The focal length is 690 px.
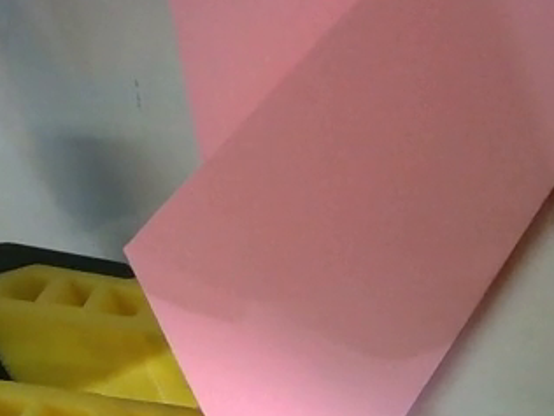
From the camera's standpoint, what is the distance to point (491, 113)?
0.080m

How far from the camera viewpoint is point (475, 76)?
0.264 feet

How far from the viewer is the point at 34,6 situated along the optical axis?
20.1cm

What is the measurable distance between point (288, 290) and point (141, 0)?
69 millimetres

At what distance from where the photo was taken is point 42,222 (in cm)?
28.4

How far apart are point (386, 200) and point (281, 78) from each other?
0.029 m

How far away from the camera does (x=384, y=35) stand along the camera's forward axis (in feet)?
0.299

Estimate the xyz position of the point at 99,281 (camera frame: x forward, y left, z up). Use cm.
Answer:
(18.1, 4.4, -1.9)

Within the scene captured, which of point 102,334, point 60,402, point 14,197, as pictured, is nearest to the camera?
point 60,402

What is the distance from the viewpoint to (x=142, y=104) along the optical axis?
0.165 metres

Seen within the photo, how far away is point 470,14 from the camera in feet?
0.258

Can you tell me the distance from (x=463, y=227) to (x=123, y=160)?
0.118m

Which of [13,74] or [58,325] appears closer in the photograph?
[58,325]

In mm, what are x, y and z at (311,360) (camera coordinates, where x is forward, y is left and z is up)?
(124, -6, -27)

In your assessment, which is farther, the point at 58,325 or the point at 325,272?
the point at 58,325

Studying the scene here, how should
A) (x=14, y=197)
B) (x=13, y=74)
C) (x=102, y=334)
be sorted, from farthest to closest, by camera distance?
(x=14, y=197), (x=13, y=74), (x=102, y=334)

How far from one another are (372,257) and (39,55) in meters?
0.146

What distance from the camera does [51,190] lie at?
0.840 feet

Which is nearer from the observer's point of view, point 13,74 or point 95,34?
point 95,34

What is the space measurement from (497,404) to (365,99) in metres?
0.049

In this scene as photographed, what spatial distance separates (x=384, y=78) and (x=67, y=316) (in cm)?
10.7

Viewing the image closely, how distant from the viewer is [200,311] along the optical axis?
13.5 cm

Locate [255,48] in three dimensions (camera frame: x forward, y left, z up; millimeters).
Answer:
(118, 3, 27)
